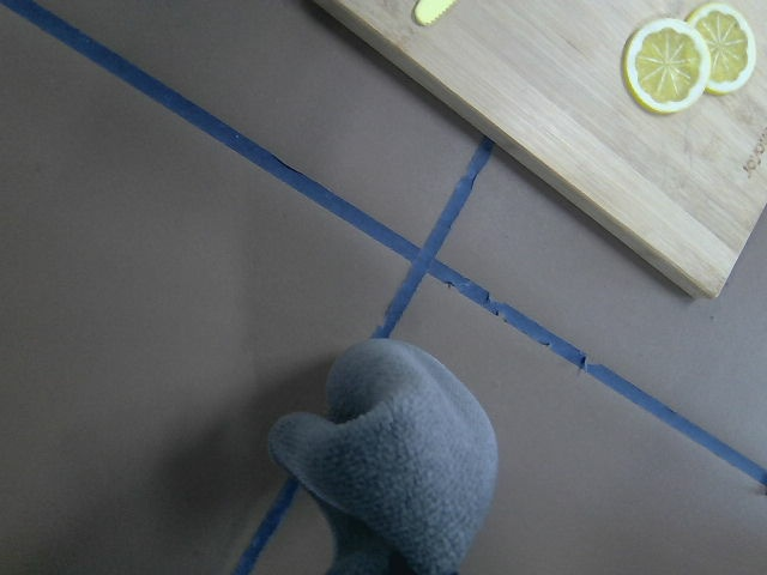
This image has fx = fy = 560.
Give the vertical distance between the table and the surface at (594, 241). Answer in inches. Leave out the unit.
0.0
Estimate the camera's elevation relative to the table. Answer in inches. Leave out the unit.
12.5
